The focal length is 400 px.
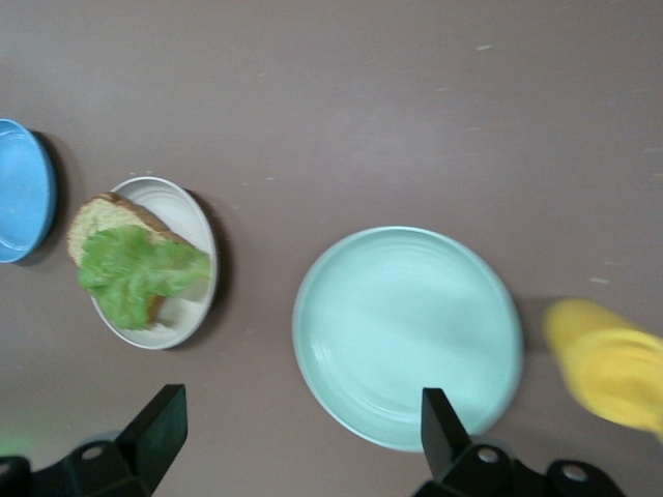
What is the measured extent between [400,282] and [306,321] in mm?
99

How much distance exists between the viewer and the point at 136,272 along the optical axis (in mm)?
457

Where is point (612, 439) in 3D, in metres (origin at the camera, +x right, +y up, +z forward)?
(0.221, -0.150, 0.315)

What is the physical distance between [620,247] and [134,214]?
47.5 centimetres

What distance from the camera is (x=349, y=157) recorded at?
391 mm

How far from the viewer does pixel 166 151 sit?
477 mm

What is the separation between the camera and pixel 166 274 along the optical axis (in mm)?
445

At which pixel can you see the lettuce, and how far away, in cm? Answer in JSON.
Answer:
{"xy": [135, 270], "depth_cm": 45.7}

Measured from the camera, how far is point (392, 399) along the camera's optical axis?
0.373 m

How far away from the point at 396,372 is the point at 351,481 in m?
0.129

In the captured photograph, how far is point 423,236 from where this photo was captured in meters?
0.347

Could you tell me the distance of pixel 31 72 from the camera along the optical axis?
562 millimetres

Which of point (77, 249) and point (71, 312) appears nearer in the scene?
point (77, 249)

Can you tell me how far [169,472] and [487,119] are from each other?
20.90 inches

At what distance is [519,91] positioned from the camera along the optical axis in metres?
0.334

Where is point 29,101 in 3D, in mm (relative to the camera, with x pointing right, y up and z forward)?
(-434, 211, 566)

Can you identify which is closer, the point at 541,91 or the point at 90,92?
the point at 541,91

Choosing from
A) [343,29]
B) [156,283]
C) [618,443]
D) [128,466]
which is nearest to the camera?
[128,466]
